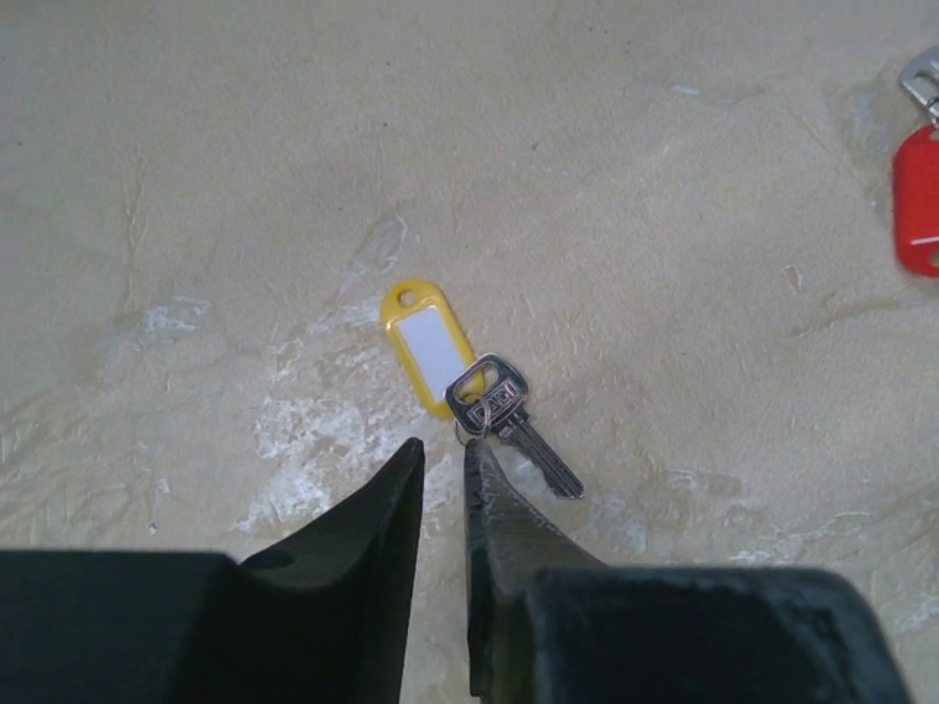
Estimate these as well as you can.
If the image were displayed upside down on a monitor, which of the red tag at [914, 242] or the silver key at [493, 411] would a viewer see further up the screen? -> the silver key
If image x increased to the left instead, would the x of the silver key at [493, 411] minus the x of the red tag at [914, 242] be negative or positive? -> positive
If the image is revealed gradually from the bottom up, which of the silver key at [493, 411] or the red tag at [914, 242] appears first? -> the silver key
If the silver key at [493, 411] is dragged toward the red tag at [914, 242], which side of the silver key at [493, 411] trails, right or left? -> left
